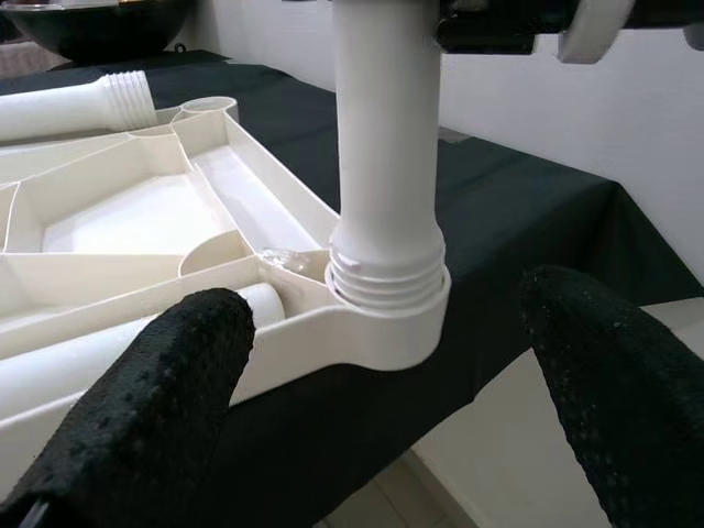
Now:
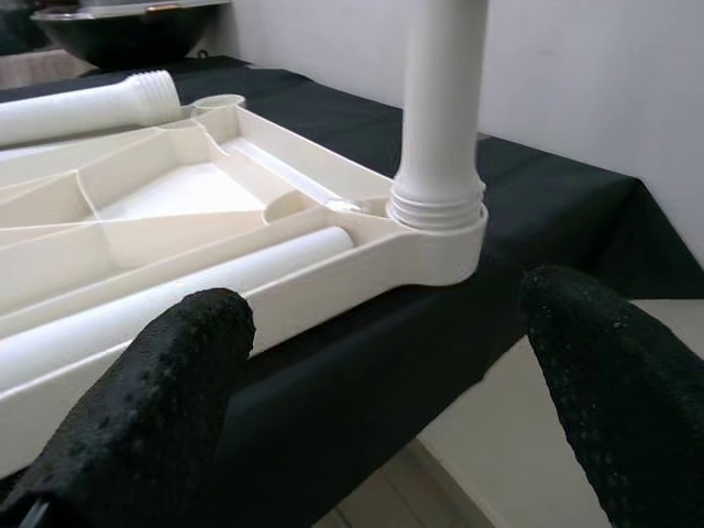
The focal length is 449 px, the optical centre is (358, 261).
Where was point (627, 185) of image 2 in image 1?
[606, 188]
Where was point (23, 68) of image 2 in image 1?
out of view
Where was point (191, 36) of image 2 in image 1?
[169, 29]
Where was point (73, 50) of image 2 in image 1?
[44, 42]
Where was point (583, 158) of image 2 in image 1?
[562, 160]
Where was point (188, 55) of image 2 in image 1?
[166, 49]
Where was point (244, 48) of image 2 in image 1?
[224, 42]
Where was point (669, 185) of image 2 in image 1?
[647, 189]
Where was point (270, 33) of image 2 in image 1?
[248, 26]
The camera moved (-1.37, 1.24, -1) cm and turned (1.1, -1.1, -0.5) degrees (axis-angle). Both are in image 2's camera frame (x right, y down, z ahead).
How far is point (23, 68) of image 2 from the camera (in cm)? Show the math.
Same point in image 1: out of view, so can't triangulate
Estimated depth ≈ 96.2 cm
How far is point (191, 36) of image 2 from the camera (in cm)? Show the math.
Same point in image 1: (169, 29)
Lens distortion: small
With the camera's turn undone = (169, 29) rotated by (-1.1, 1.1, 0.5) degrees = (183, 40)
Shift in x = 183 − 191 = -8 px, too small to triangulate
Estimated depth ≈ 88.0 cm
